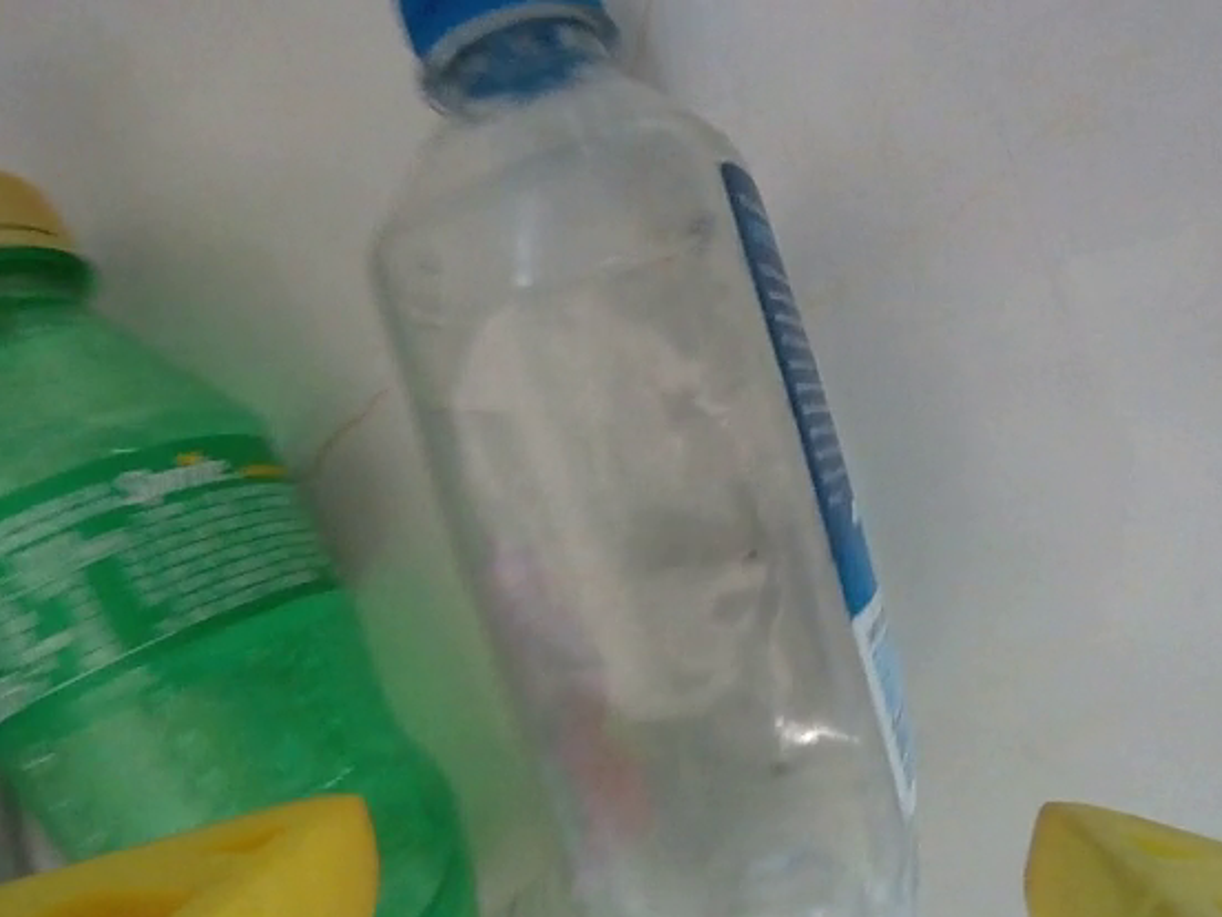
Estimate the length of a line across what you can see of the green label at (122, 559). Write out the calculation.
True size ≈ 2.9 cm
Edges: (84, 468), (159, 648)
Size in pixels = √((159 - 84)² + (648 - 468)²) = 195 px
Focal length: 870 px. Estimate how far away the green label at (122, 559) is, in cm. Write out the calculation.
Distance from the camera = focal length × true size / size in pixels = 870 × 2.9 / 195 = 12.9 cm
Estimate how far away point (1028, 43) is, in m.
0.142
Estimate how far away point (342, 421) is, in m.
0.177
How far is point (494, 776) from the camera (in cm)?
17.9
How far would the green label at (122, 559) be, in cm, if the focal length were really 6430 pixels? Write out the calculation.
Distance from the camera = focal length × true size / size in pixels = 6430 × 2.9 / 195 = 95.6 cm
